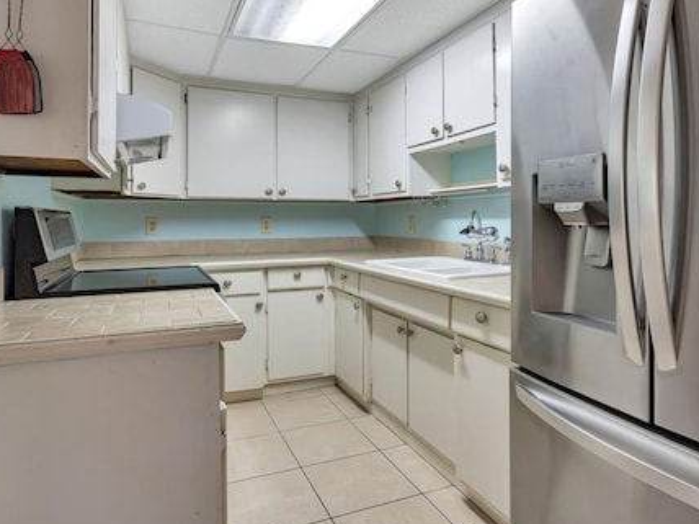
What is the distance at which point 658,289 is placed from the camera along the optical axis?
2.38 ft

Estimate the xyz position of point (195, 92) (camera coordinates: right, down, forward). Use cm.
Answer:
(-101, -112, 291)

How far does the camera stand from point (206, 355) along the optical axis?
3.55ft

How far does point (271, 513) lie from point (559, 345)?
132cm

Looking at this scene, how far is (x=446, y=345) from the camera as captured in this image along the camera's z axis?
185 cm

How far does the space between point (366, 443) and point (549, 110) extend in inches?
72.4

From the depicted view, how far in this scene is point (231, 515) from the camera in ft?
5.75

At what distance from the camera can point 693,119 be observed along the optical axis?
0.70 m

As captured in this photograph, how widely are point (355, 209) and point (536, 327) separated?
2.70 metres

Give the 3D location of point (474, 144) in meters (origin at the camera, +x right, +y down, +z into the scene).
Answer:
(0.67, -0.63, 2.40)

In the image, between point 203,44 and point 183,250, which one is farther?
point 183,250

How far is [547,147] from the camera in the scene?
1011 mm

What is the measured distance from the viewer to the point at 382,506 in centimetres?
180

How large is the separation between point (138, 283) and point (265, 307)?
1.15 m

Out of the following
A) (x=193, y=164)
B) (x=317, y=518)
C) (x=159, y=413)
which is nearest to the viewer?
(x=159, y=413)

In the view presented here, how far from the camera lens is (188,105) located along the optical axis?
2895 mm

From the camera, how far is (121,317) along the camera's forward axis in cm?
116

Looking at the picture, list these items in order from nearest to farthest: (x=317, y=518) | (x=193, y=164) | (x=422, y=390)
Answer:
(x=317, y=518) < (x=422, y=390) < (x=193, y=164)

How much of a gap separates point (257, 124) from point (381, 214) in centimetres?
120

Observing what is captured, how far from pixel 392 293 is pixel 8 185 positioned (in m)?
1.59

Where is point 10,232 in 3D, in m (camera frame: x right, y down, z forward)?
(-1.09, -0.10, 1.44)

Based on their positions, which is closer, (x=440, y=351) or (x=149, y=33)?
(x=440, y=351)

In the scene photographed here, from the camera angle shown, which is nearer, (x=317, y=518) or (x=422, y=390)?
(x=317, y=518)
